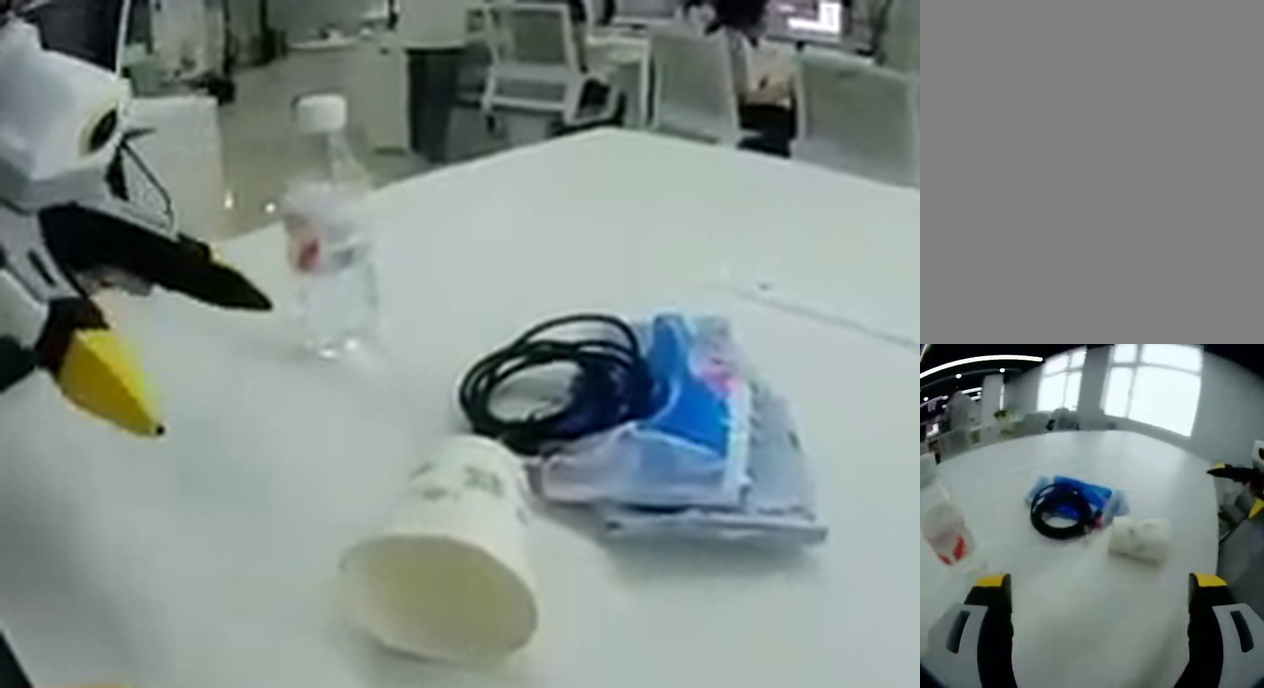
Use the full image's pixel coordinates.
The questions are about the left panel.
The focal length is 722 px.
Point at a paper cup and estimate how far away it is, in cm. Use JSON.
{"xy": [444, 554], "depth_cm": 25.2}
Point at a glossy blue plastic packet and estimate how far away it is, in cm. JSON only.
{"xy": [683, 430], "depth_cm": 34.5}
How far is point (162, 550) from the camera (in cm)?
31.3
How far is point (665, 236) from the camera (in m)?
0.725
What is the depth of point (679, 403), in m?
0.360
